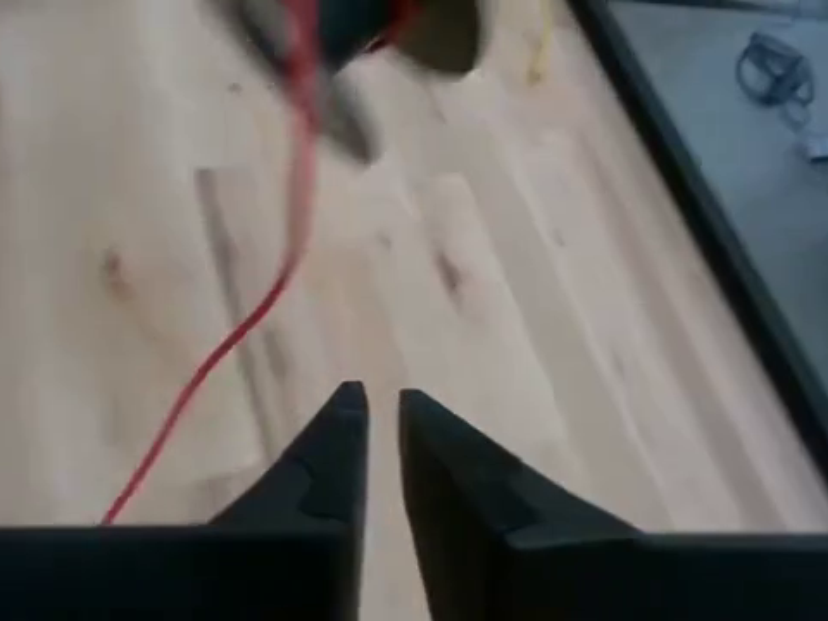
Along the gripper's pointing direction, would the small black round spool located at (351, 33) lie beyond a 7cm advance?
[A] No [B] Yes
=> [A]
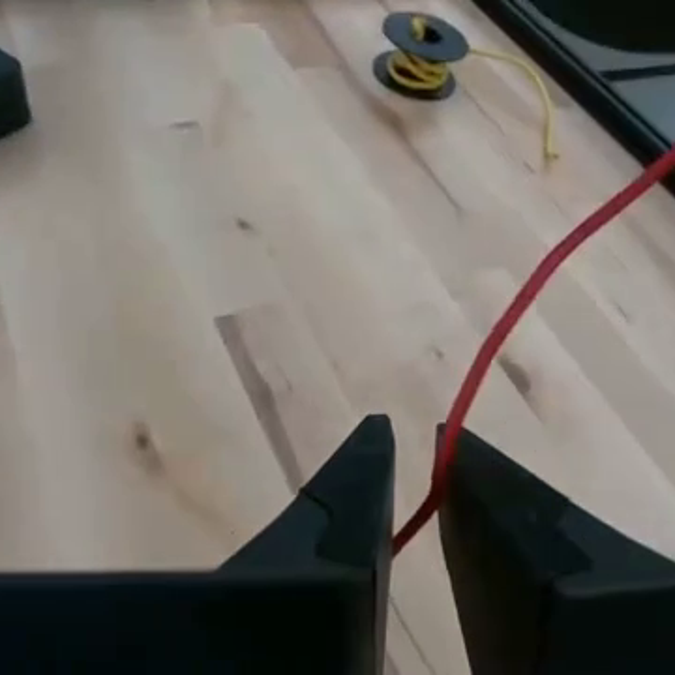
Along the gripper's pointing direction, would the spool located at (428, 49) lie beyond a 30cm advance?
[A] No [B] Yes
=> [B]
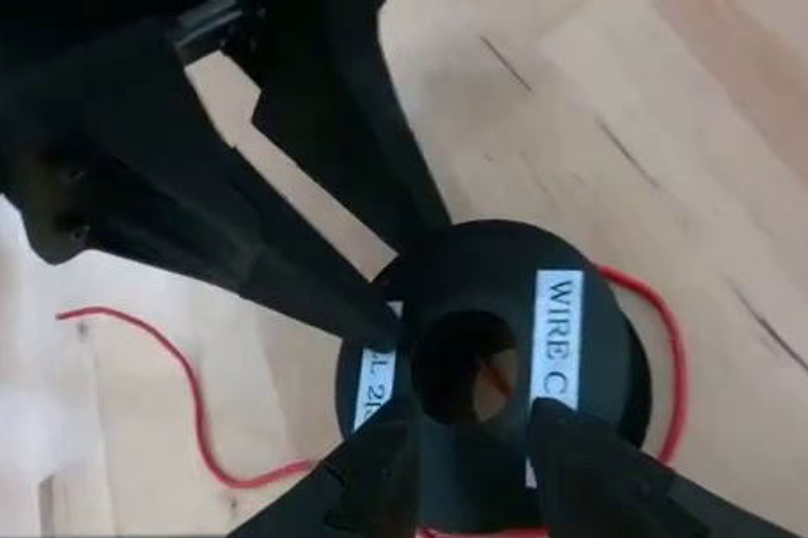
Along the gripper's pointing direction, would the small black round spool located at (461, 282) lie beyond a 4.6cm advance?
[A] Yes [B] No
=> [B]
